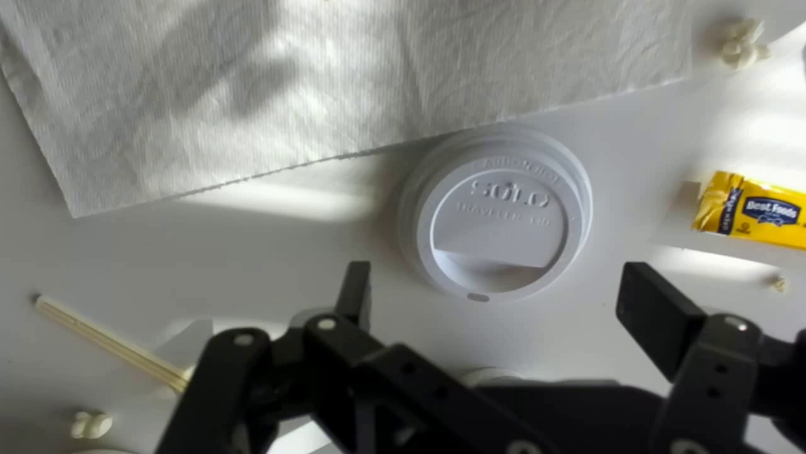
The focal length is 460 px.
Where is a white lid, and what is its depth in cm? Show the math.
Position in the image: (496, 210)
Endpoints: (435, 283), (556, 142)
Apparent size = √((556 − 435)² + (283 − 142)²) = 186 px
Actual size ≈ 8.5 cm
Depth = focal length × actual size ÷ apparent size = 460 × 8.5 ÷ 186 = 21.0 cm
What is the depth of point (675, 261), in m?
0.234
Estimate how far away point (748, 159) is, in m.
0.211
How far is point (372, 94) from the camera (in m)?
0.203
